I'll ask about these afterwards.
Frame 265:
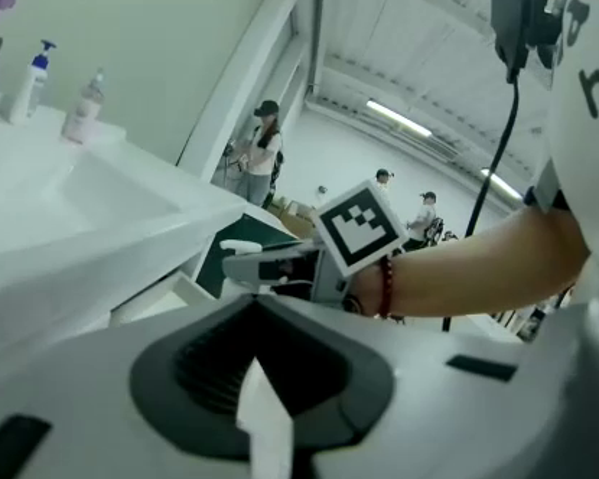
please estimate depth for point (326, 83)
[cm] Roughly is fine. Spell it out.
three hundred fifteen centimetres

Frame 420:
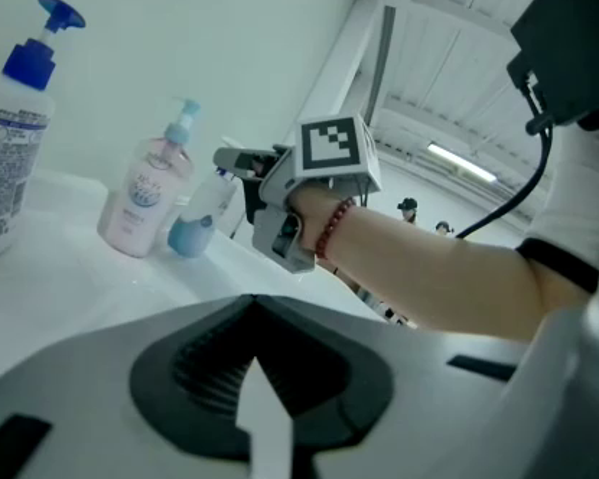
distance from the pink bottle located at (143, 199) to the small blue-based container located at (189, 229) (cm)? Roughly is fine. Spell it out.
eight centimetres

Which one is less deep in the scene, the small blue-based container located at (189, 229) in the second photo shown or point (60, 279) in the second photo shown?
point (60, 279) in the second photo shown

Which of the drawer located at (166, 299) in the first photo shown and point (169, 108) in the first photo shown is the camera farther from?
point (169, 108) in the first photo shown

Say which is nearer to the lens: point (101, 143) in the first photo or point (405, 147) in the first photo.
point (101, 143) in the first photo

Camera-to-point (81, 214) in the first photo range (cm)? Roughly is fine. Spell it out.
twenty-nine centimetres

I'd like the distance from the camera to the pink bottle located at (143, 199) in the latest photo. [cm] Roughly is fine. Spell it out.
nineteen centimetres

